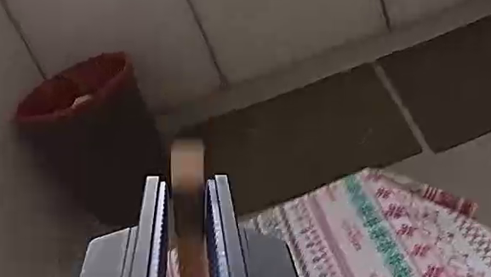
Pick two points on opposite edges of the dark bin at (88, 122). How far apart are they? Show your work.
Actual span ≈ 23.8 cm
Edge pixels: (51, 171), (153, 118)
Span in the image = sqrt((153 - 51)^2 + (171 - 118)^2) = 115 px
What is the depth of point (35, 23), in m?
1.18
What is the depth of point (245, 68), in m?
1.21
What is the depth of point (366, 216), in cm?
46.8
